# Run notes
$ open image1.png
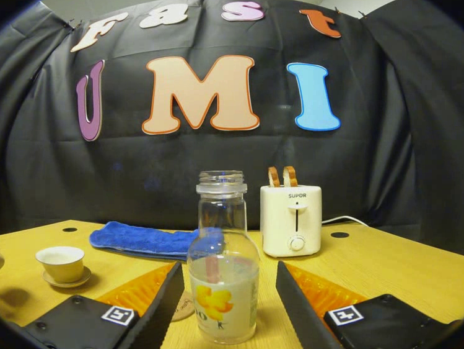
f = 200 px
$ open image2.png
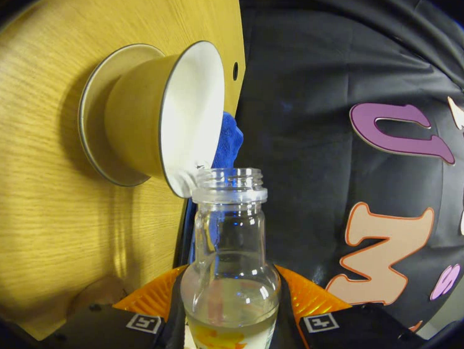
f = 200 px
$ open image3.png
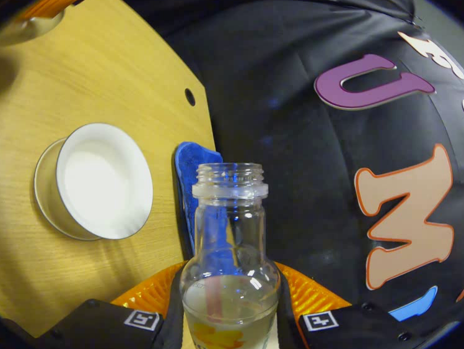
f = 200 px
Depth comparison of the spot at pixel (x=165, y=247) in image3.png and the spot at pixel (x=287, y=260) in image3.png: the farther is the spot at pixel (x=287, y=260) in image3.png.
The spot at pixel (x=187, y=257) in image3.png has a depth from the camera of 30.6 cm.
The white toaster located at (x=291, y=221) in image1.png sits 39.1 cm from the camera.
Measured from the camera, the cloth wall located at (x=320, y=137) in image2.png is 51.6 cm away.
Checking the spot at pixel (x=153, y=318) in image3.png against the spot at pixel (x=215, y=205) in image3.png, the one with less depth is the spot at pixel (x=153, y=318) in image3.png.
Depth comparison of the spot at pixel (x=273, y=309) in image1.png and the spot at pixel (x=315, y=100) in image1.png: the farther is the spot at pixel (x=315, y=100) in image1.png.
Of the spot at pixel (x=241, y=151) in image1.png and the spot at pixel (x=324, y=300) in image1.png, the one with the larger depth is the spot at pixel (x=241, y=151) in image1.png.
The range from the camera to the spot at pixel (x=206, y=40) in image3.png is 60.9 cm.
